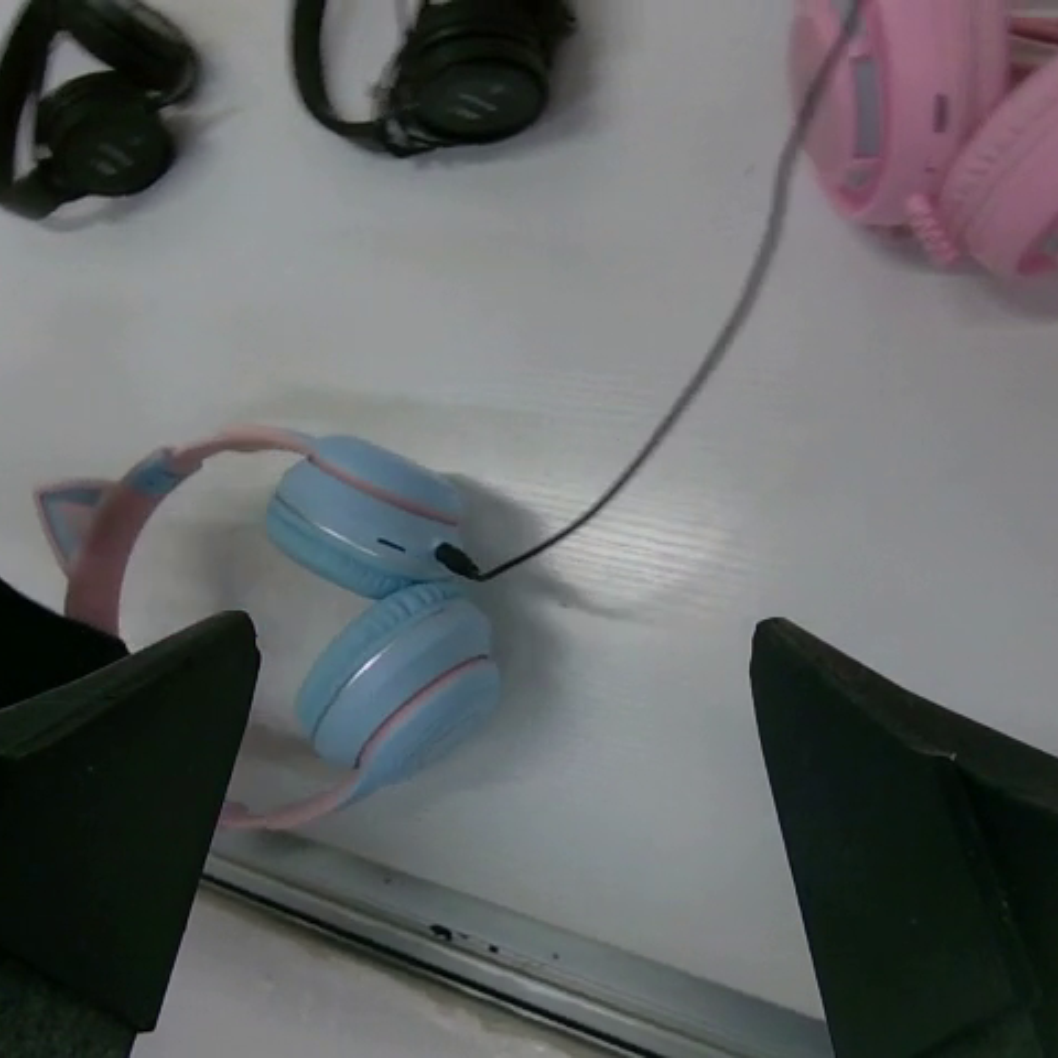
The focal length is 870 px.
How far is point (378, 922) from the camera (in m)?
0.402
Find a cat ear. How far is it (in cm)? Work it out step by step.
Position in the image: (69, 505)
Edges: (37, 500), (89, 528)
Span in pixels = √((89 - 37)² + (528 - 500)²) = 59 px
True span ≈ 2.7 cm
Depth = focal length × true span / span in pixels = 870 × 2.7 / 59 = 39.8 cm
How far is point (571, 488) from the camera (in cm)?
39.4
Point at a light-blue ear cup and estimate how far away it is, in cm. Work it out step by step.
Position in the image: (413, 666)
Edges: (324, 759), (481, 614)
Span in pixels = √((481 - 324)² + (759 - 614)²) = 214 px
True span ≈ 8.0 cm
Depth = focal length × true span / span in pixels = 870 × 8.0 / 214 = 32.5 cm
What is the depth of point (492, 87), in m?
0.386
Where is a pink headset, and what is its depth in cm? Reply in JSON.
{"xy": [1015, 164], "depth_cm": 26.3}
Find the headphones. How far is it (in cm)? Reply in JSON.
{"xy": [104, 142], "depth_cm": 47.9}
